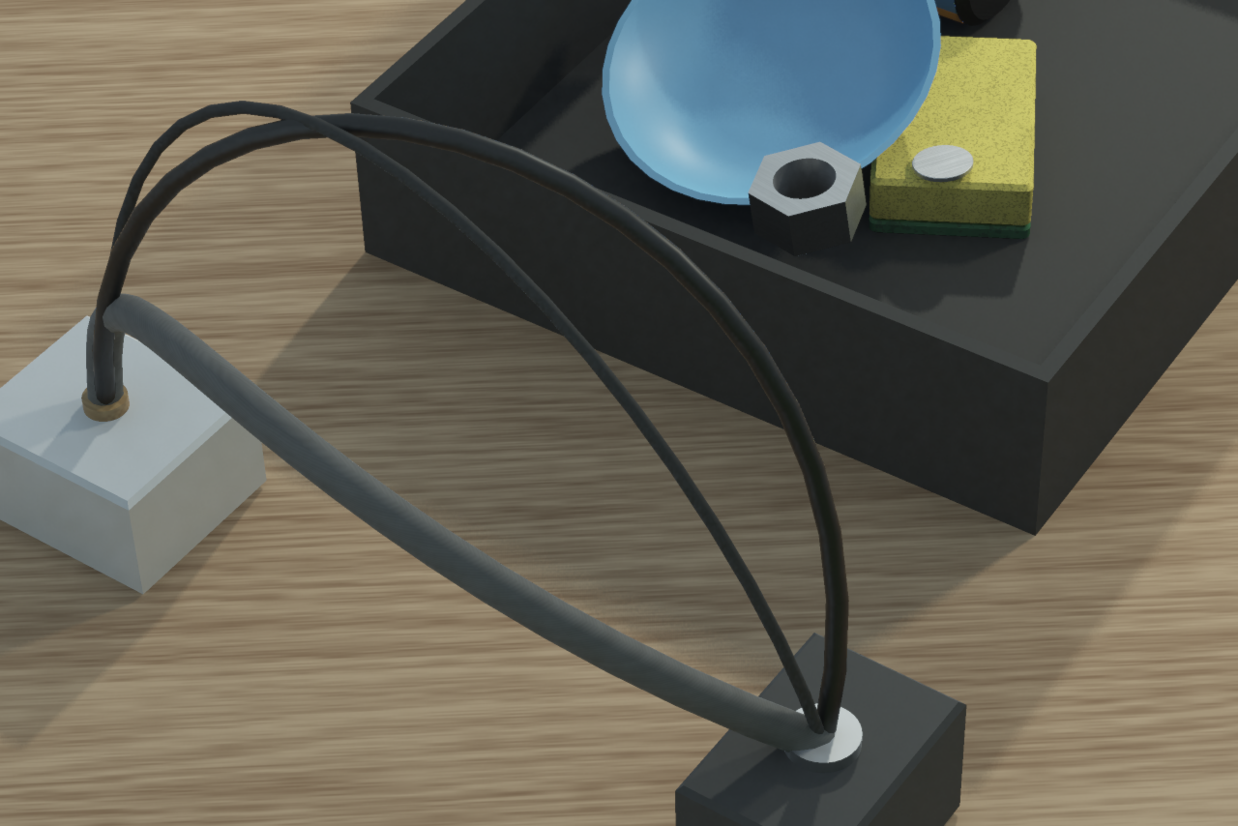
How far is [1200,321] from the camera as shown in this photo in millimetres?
1301

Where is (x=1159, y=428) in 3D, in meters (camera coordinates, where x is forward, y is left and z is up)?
(1.262, -0.201, -0.006)

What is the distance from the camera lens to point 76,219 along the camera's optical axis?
4.486 ft

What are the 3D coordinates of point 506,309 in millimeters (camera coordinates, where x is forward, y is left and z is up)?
(1319, 44, 40)

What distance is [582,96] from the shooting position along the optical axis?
1413 mm

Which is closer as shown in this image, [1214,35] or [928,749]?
[928,749]

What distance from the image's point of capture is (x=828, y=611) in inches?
41.76

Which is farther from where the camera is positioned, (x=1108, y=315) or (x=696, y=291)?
(x=1108, y=315)

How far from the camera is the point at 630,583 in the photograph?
3.972 ft

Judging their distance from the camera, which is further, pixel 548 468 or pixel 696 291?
pixel 548 468

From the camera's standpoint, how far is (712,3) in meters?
1.397

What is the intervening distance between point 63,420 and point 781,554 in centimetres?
26.1

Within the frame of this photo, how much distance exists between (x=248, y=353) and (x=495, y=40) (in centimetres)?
16.7

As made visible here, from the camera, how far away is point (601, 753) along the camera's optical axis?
115.3cm

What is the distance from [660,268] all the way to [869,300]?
8.8cm

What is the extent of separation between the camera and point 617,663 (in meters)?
1.050

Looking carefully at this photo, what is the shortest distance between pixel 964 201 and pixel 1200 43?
0.545ft

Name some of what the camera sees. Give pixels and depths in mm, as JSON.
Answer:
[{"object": "coin", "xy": [942, 163], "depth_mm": 1326}, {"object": "nut", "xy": [807, 198], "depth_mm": 1282}]
